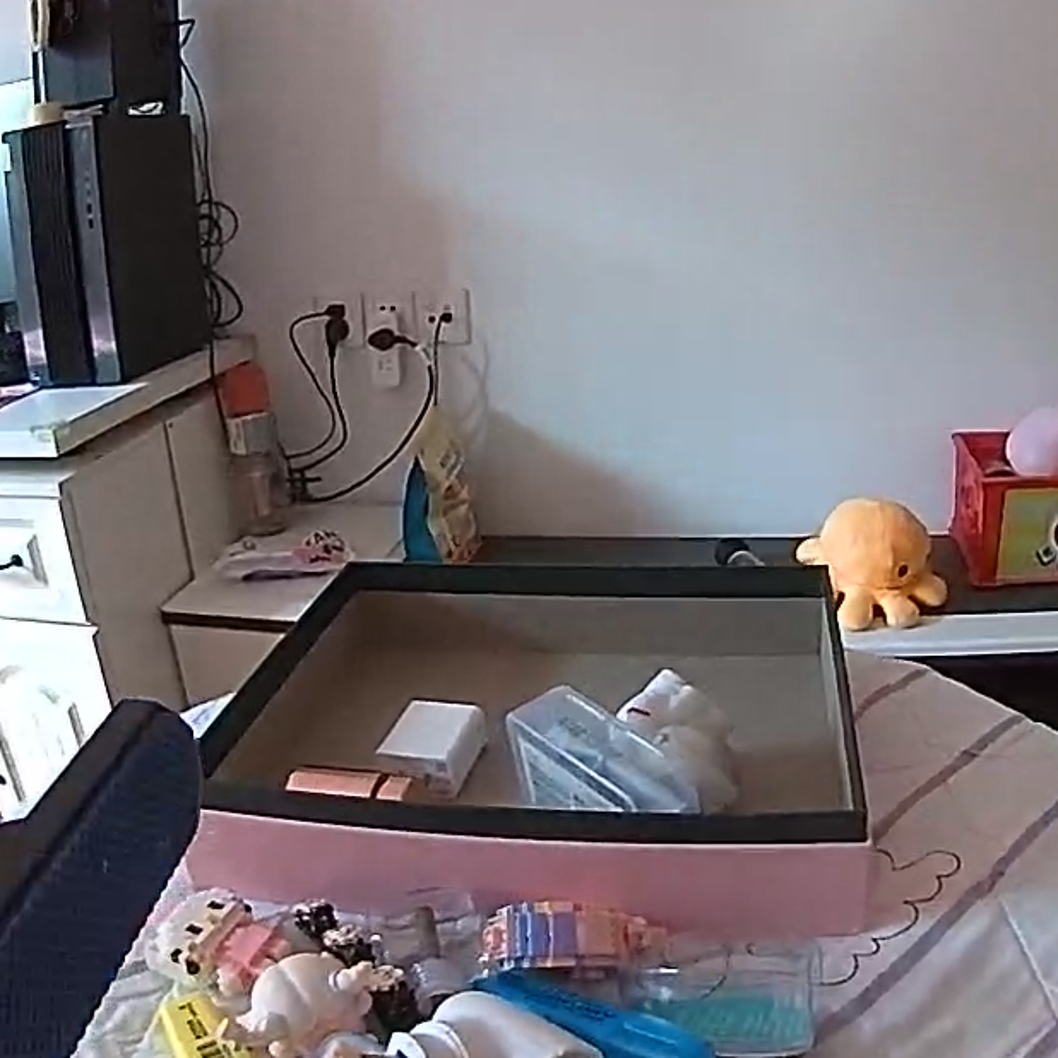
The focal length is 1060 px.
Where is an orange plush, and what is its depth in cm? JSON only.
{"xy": [875, 545], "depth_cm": 130.0}
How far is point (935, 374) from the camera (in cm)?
153.0
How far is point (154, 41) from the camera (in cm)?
137.4
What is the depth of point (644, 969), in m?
0.331
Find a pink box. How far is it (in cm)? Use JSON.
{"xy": [781, 861], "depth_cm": 35.9}
